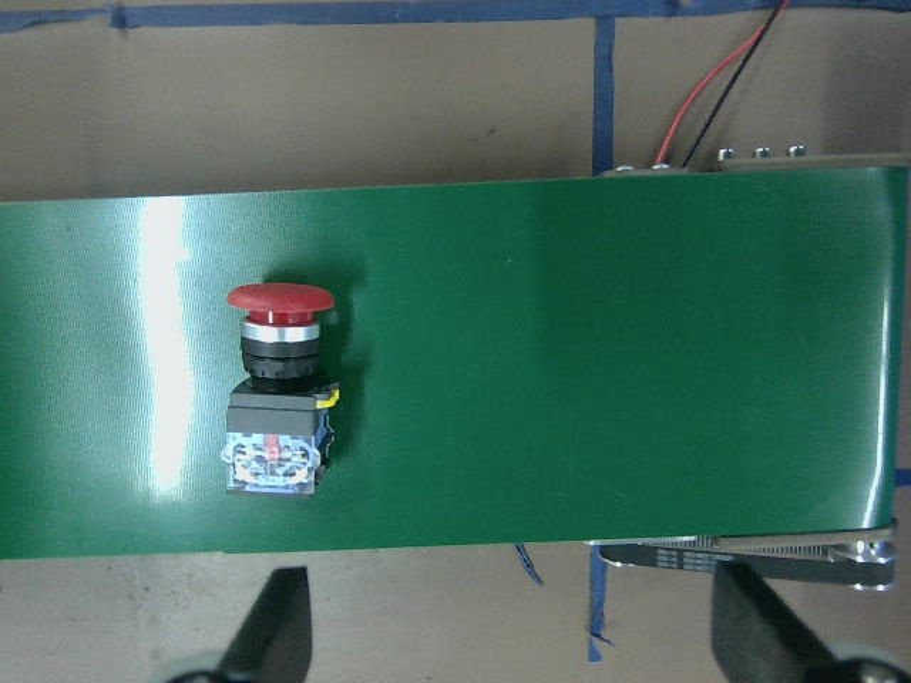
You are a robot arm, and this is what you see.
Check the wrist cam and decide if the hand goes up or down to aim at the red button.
up
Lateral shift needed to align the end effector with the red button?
left by 8.1 centimeters
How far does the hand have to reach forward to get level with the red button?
9.4 centimeters
